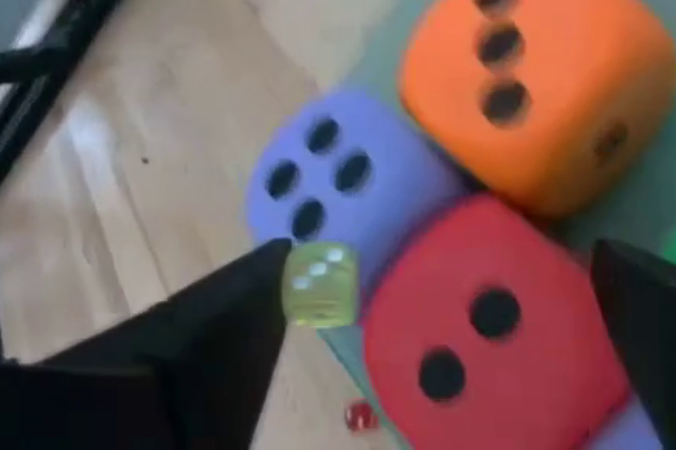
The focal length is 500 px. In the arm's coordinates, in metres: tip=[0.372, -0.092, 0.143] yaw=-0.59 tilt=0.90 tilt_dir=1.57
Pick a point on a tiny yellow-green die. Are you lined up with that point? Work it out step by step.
Tiny yellow-green die: at (320, 266)
Where the gripper would land, going straight down: (527, 287)
Gap right in the image ≈ -0.016 m
Gap up in the image ≈ -0.003 m
Image right, in the arm's axes = (cos(yaw), sin(yaw)) = (cos(-0.59), sin(-0.59)) = (0.831, -0.556)
Image up, in the arm's axes = (-sin(yaw), cos(yaw)) = (0.556, 0.831)
Move = gap right · image right + gap up · image up = -0.016 · (0.831, -0.556) + (-0.003) · (0.556, 0.831) = (-0.015, 0.006) m
Goal = tip + move = (0.372, -0.092) + (-0.015, 0.006) = (0.357, -0.086) m
Length of the move = √((-0.015)² + 0.006²) = 0.016 m
Lined up (within 0.02 m)? 0.016 < 0.02, so yes
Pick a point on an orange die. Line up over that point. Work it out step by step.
Orange die: at (540, 64)
Where the gripper would land, going straight down: (527, 287)
Gap right in the image ≈ 0.013 m
Gap up in the image ≈ 0.069 m
Image right, in the arm's axes = (cos(yaw), sin(yaw)) = (cos(-0.59), sin(-0.59)) = (0.831, -0.556)
Image up, in the arm's axes = (-sin(yaw), cos(yaw)) = (0.556, 0.831)
Move = gap right · image right + gap up · image up = 0.013 · (0.831, -0.556) + 0.069 · (0.556, 0.831) = (0.049, 0.050) m
Goal = tip + move = (0.372, -0.092) + (0.049, 0.050) = (0.421, -0.042) m
Length of the move = √(0.049² + 0.050²) = 0.070 m
Lined up to begin with (within 0.02 m)? 0.070 ≥ 0.02, so no
